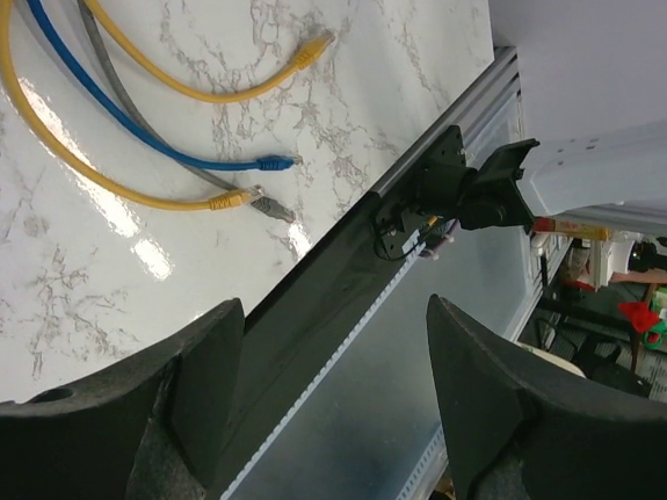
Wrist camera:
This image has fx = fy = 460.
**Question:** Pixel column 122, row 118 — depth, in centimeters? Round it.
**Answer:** Approximately 28 cm.

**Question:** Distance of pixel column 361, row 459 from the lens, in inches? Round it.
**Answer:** About 24 in from the camera.

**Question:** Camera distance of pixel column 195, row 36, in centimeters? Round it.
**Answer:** Roughly 32 cm from the viewpoint.

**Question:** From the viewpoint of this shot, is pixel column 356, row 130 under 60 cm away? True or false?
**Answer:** True.

